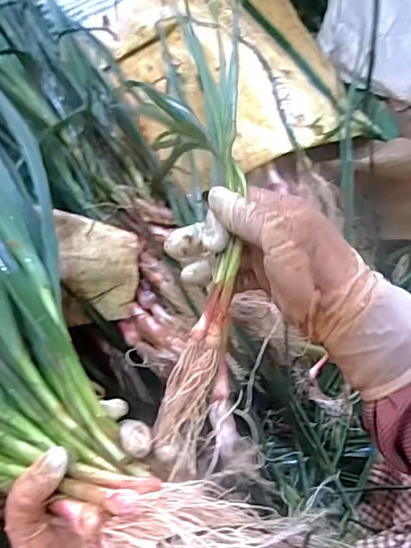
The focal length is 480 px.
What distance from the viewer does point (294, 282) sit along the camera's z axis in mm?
262

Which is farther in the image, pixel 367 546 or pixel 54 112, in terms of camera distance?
pixel 54 112

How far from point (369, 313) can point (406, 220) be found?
40.6 centimetres

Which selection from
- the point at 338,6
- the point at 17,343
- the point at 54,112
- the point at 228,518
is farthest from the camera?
the point at 338,6

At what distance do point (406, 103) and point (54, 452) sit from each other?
794 millimetres

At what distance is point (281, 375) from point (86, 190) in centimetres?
28.0

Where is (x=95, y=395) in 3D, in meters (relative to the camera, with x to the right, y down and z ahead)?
(-0.068, 0.078, 0.298)

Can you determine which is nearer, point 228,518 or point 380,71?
point 228,518

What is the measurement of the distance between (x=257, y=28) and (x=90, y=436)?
0.622 m

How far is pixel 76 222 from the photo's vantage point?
459 mm

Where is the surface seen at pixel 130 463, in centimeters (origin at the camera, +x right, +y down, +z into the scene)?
(-4.5, 11.4, 27.6)

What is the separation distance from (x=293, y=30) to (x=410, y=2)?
0.214 metres

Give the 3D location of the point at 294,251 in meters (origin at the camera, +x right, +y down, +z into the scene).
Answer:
(0.049, -0.011, 0.260)

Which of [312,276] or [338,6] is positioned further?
[338,6]

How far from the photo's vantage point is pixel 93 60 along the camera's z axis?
0.600m

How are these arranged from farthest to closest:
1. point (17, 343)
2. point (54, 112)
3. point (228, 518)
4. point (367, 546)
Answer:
point (54, 112) > point (367, 546) > point (17, 343) > point (228, 518)

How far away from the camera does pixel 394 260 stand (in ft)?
2.111

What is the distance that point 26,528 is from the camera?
26.2 centimetres

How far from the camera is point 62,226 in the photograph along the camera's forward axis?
0.456 metres

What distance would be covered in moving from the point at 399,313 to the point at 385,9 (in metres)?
0.758

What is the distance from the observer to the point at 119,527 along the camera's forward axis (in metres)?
0.236

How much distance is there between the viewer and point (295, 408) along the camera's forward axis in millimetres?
498

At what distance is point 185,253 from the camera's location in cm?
30.3
